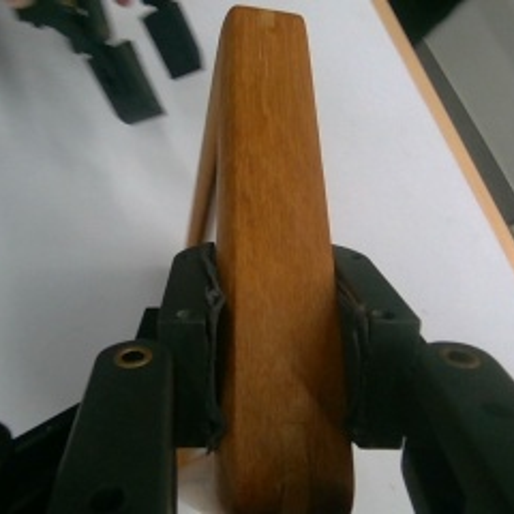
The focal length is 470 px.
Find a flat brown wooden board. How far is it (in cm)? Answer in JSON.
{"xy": [273, 245], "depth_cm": 8.8}
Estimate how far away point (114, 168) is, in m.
0.28
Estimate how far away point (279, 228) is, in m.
0.09
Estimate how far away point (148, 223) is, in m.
0.27
